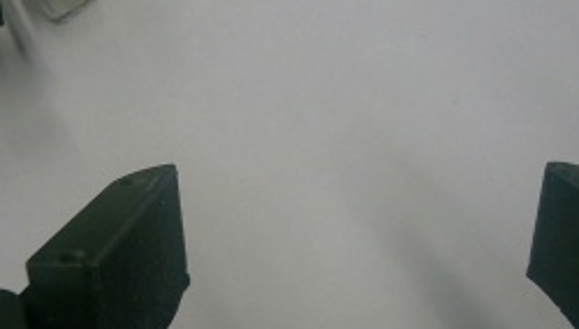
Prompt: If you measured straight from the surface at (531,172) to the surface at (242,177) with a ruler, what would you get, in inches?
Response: 4.1 inches

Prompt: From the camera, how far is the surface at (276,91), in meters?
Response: 0.214 meters

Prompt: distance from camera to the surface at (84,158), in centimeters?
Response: 23.2 centimeters

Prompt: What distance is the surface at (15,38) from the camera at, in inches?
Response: 11.7 inches

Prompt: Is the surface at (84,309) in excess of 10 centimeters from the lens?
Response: no

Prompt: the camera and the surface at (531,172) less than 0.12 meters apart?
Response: no

